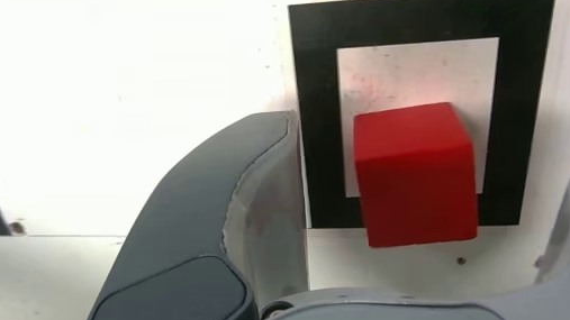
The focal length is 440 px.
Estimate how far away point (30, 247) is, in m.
0.248
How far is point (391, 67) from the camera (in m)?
0.176
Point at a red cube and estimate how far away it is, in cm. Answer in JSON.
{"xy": [413, 151], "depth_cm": 14.9}
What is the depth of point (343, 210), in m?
0.211
